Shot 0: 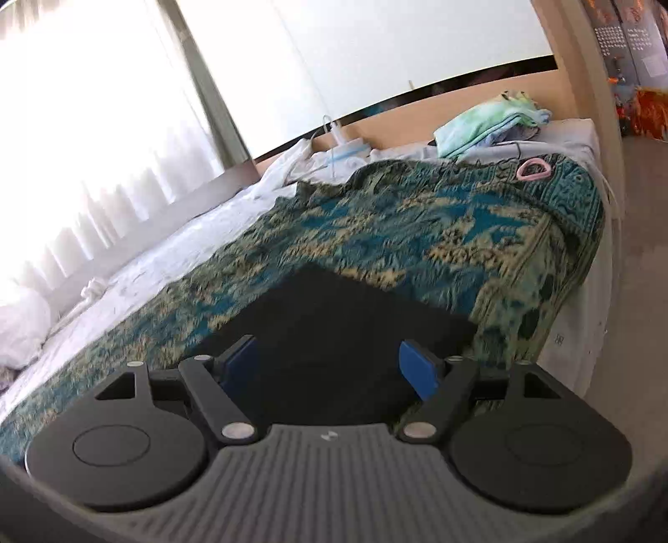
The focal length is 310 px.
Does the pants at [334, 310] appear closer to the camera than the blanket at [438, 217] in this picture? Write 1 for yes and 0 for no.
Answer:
1
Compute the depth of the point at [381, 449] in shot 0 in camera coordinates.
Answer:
51 mm
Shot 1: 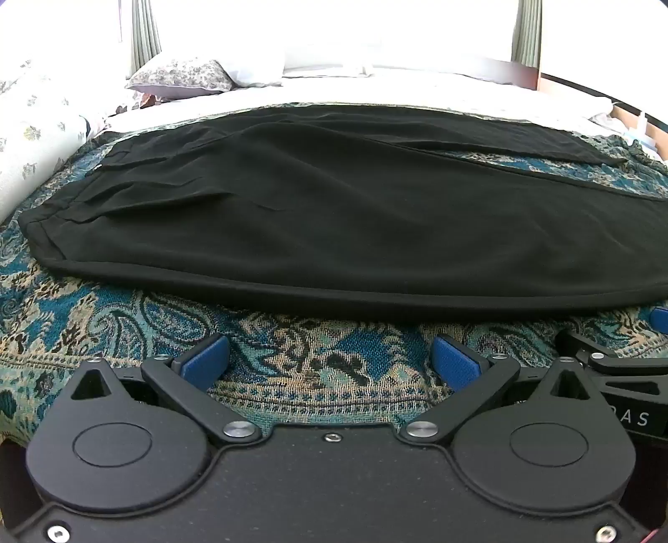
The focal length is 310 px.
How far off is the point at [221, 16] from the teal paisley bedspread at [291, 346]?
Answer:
1842 mm
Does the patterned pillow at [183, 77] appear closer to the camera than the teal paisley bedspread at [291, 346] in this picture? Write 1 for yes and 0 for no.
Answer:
0
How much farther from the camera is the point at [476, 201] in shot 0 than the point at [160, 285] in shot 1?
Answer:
129 mm
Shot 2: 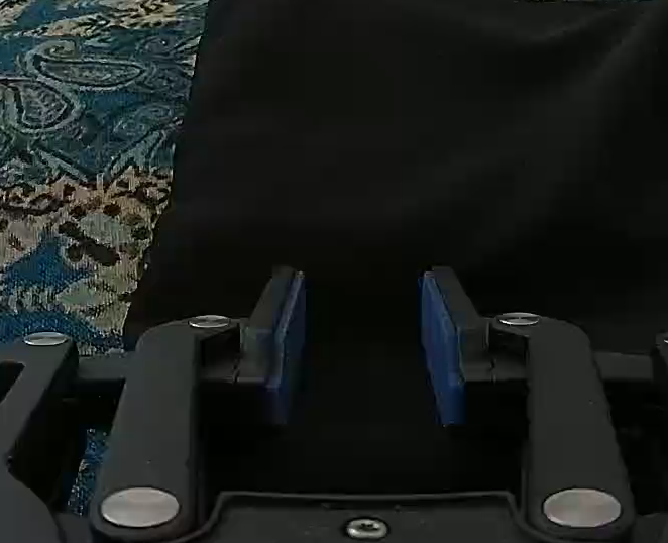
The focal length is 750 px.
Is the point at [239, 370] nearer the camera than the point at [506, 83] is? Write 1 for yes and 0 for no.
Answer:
1
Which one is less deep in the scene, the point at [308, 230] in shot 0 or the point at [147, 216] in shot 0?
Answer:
The point at [308, 230] in shot 0
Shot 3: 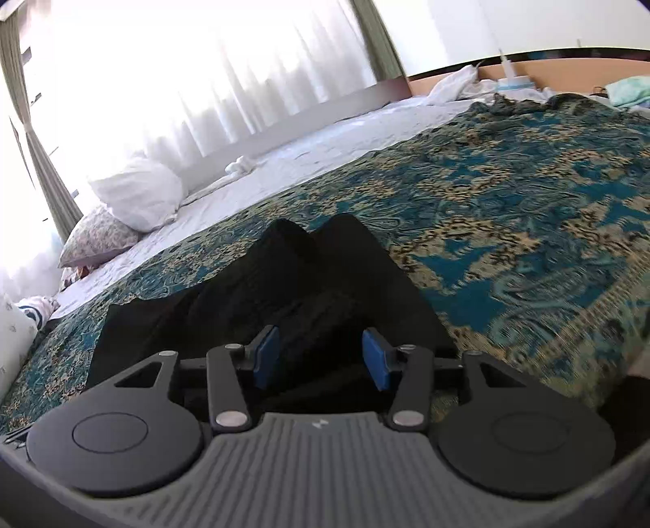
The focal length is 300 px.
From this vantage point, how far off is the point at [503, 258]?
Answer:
206 mm
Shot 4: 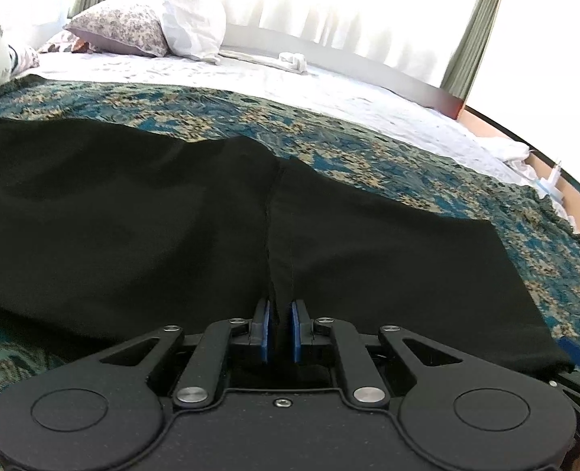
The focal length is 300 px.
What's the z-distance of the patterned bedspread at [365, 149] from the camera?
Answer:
487 mm
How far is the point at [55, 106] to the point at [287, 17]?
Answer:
1424 mm
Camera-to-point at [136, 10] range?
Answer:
744 mm
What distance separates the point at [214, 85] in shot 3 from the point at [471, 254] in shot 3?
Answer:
1733 mm
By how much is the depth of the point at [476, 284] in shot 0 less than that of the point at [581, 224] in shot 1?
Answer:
39 mm
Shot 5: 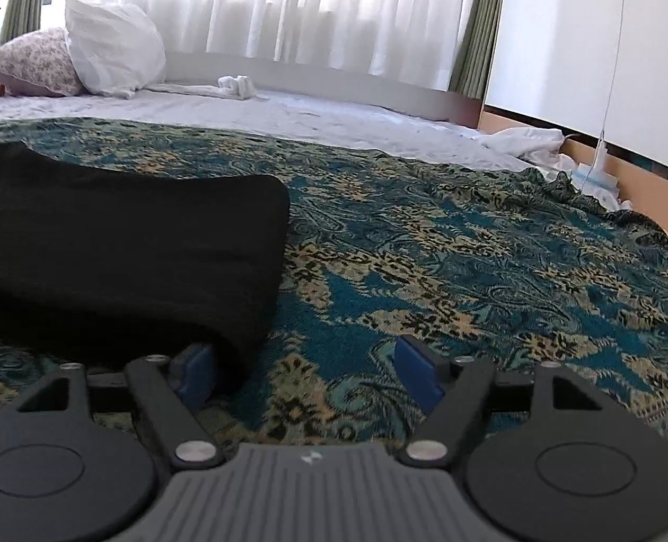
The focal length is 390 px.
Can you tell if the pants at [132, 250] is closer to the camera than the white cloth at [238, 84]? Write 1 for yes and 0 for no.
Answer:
1
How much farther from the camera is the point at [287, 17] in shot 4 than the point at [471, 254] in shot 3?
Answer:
1086 mm
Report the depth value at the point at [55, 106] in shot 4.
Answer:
335 mm
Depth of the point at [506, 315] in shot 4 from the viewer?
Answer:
211 mm
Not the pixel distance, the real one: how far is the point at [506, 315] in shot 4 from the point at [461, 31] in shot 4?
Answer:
1973 mm
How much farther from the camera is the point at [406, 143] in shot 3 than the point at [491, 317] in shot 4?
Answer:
416 mm
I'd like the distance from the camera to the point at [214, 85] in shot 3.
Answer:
1457 mm
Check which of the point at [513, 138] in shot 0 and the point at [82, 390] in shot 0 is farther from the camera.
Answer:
The point at [513, 138] in shot 0
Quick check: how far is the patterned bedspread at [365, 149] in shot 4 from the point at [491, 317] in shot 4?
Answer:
356 mm
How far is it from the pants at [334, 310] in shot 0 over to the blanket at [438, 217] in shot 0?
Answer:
146 mm
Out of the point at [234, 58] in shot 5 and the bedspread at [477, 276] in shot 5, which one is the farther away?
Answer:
The point at [234, 58] in shot 5
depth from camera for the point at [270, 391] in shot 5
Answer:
159 mm
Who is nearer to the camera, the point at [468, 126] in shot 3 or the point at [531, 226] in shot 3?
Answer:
The point at [531, 226] in shot 3
